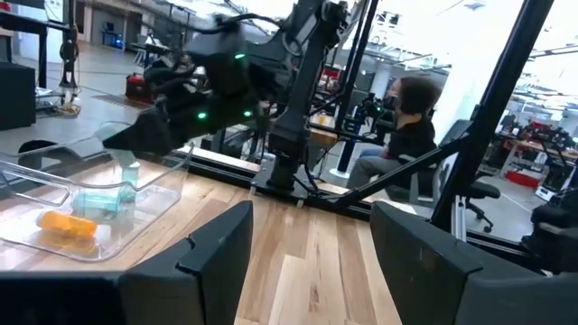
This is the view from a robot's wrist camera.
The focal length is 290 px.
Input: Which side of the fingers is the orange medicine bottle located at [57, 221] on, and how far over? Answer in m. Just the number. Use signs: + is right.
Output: -0.285
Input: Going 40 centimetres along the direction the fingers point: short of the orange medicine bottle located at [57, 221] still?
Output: No.
